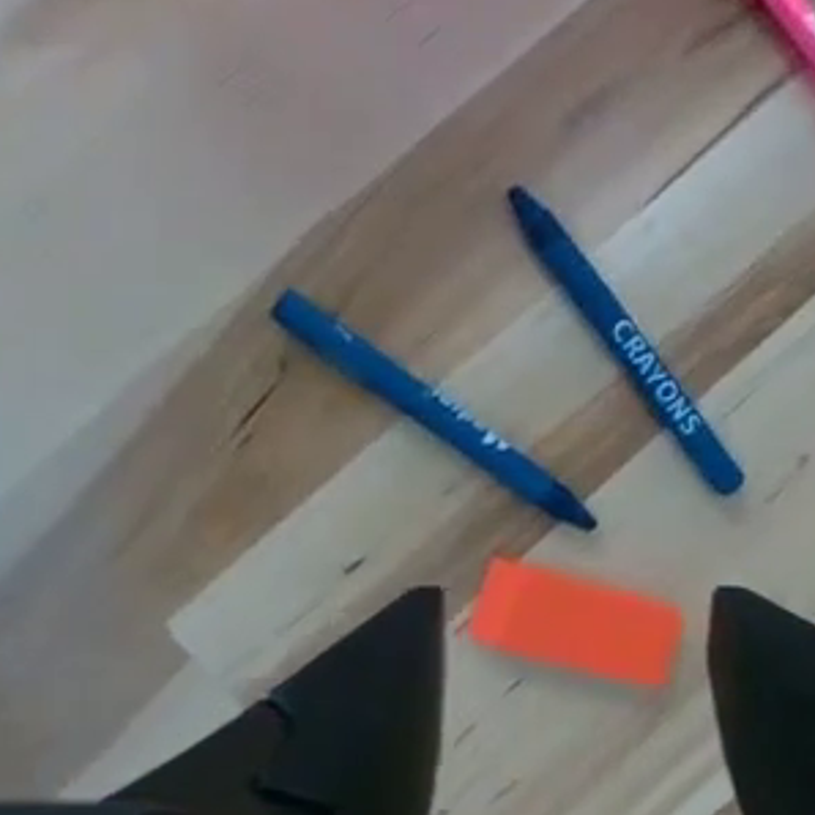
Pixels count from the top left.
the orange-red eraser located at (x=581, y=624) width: 2.3 centimeters
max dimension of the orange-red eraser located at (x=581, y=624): 5.2 centimeters
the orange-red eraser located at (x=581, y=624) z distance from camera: 21.9 centimeters
